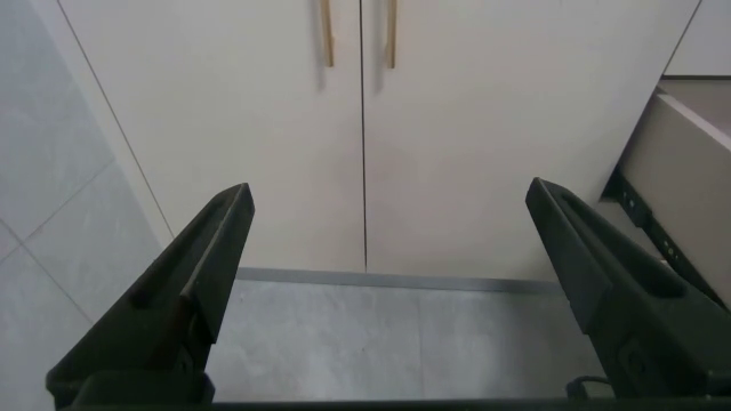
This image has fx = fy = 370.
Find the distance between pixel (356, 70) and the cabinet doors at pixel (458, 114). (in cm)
About 17.0 centimetres.
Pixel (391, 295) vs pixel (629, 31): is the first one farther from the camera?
Yes.
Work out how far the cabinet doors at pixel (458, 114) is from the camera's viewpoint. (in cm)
About 57.1 centimetres.
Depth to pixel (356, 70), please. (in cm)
About 53.5 centimetres.
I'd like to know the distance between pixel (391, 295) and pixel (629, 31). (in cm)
About 69.6 centimetres.
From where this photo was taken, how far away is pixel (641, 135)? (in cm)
About 56.9 centimetres.
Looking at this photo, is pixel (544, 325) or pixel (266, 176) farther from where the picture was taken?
Pixel (544, 325).
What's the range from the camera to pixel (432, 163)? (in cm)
About 63.6 centimetres.
